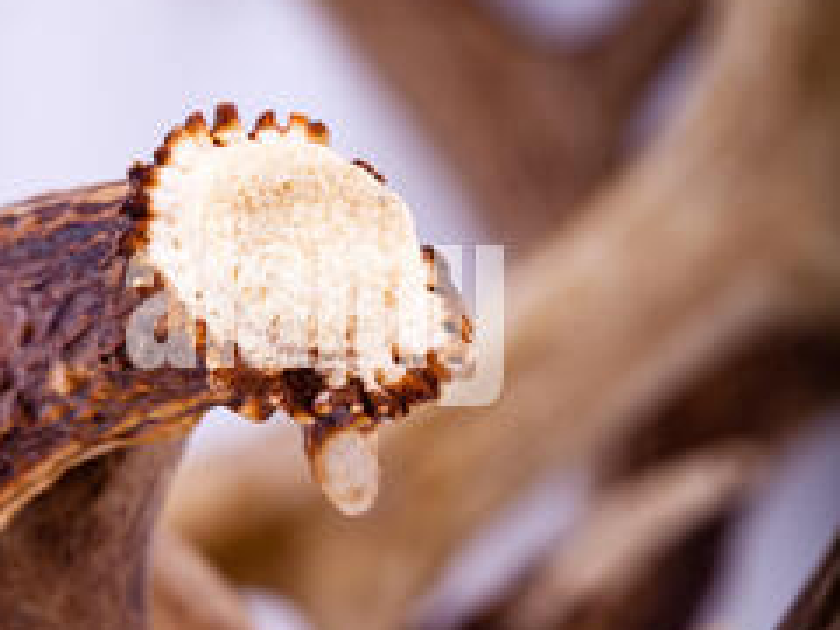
Please tell me the depth of the porous bone core at (295,257) as seen from the camera. A rough figure will do. Tell me briefly. -> I'd say 31cm.
How much distance separates the camera from the surface at (8,439)? A rough figure will do. Tell me briefly. -> I'd say 35cm.
How far away from the viewer does the surface at (425,330) sit? A rough figure will do. Tell me briefly. -> I'd estimate 32cm.
What distance separates the surface at (824,138) from the camera? A rough figure will do. Tell me briefly. -> The surface at (824,138) sits about 65cm away.
Estimate the distance from the camera to the surface at (358,5). A rough figure will do. Tell me briefly. -> It's 69cm away.
